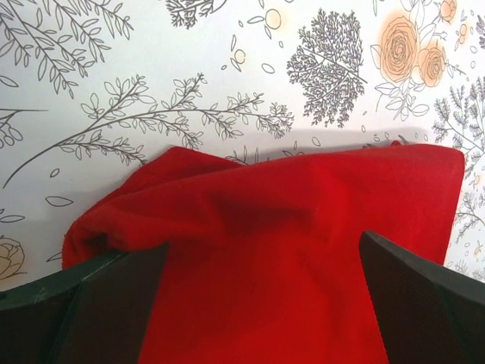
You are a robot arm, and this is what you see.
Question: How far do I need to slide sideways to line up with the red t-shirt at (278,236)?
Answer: 1.0 centimetres right.

